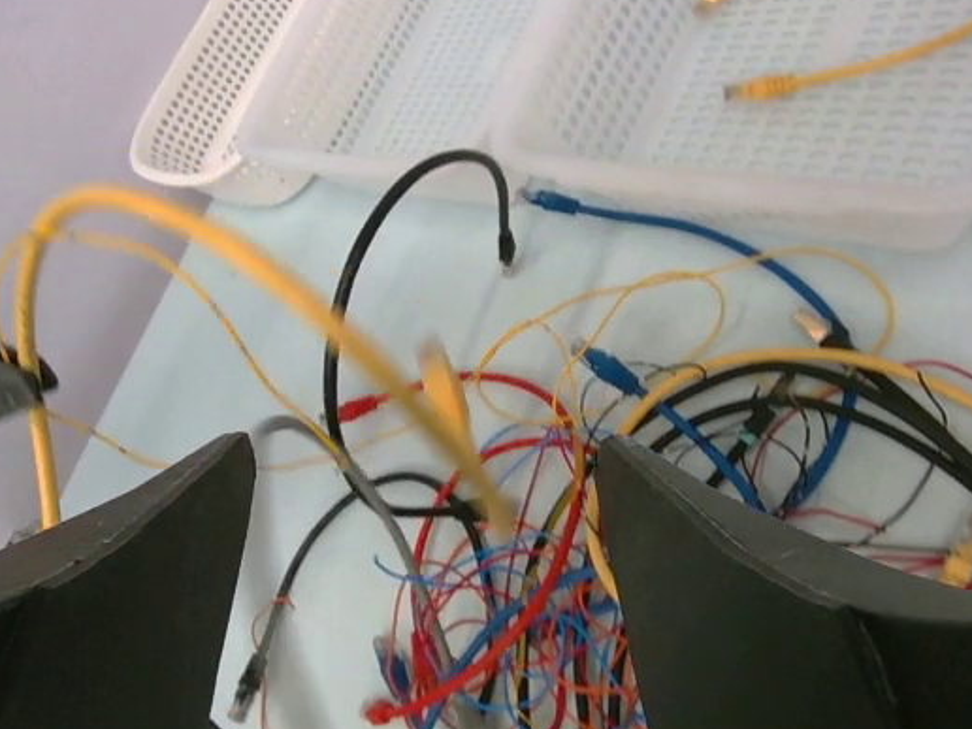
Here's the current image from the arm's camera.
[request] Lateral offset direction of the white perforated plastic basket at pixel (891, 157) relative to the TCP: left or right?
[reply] Looks like right.
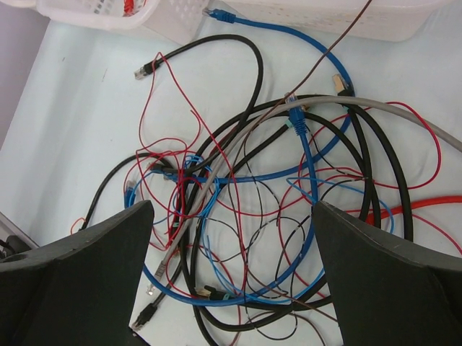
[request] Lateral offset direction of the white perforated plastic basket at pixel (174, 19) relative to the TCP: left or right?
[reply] Looks like left.
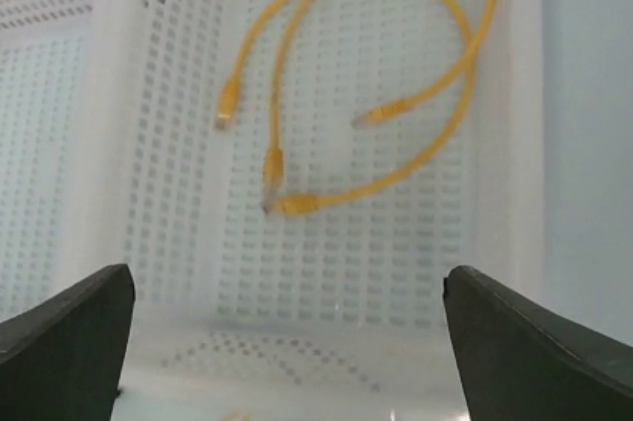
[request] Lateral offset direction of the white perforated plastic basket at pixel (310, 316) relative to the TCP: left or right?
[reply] Looks like right.
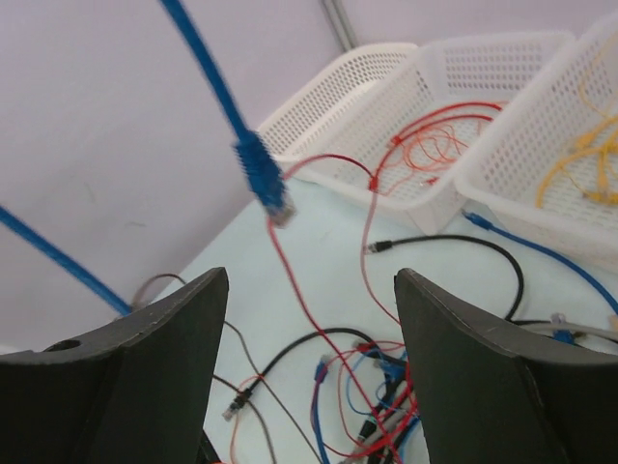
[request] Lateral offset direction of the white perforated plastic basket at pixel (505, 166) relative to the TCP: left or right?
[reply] Looks like right.
